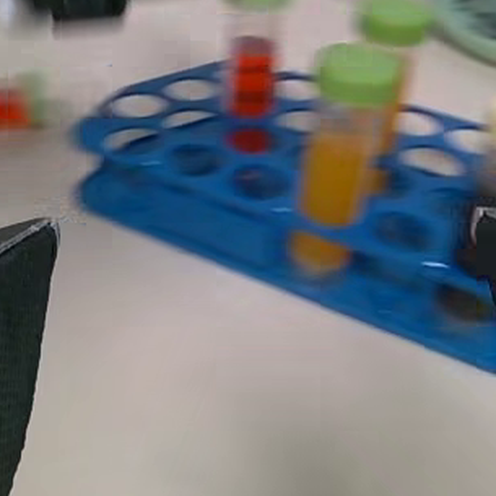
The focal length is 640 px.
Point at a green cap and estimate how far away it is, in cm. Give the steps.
Location: (358, 75)
Edge pixels: (317, 74), (400, 74)
Size in the image = 400 - 317 = 83 px
True size ≈ 3.0 cm
Depth = focal length × true size / size in the image = 640 × 3.0 / 83 = 23.1 cm
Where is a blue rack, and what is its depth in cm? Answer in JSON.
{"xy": [171, 179], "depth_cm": 30.1}
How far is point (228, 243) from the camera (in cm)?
30.9
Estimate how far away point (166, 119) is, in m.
0.34
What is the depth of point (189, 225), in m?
0.31
